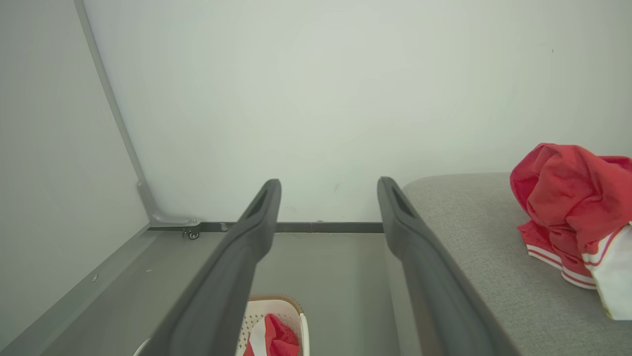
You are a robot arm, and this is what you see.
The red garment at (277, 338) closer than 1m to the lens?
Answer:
Yes.
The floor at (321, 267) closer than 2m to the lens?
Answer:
Yes.
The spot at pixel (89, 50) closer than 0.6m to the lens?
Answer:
No.
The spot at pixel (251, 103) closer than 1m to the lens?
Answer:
Yes.
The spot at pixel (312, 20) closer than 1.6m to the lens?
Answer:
Yes.
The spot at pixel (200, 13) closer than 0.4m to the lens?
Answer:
No.
